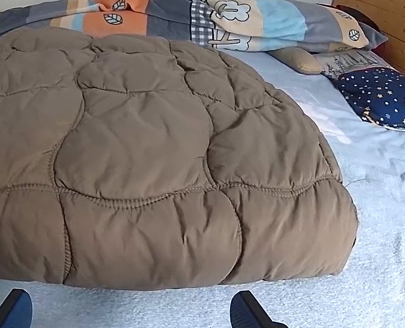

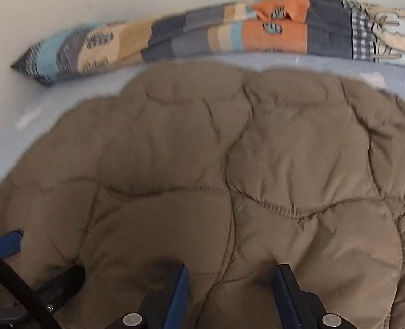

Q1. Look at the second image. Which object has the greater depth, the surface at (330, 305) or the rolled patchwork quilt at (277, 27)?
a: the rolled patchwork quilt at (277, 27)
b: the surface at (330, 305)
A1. a

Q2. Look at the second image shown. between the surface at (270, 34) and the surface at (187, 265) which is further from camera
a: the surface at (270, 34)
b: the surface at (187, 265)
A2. a

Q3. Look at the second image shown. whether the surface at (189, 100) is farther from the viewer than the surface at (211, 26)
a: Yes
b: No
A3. b

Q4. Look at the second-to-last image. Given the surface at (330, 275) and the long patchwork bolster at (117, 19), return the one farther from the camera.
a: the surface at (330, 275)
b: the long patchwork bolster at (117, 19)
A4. b

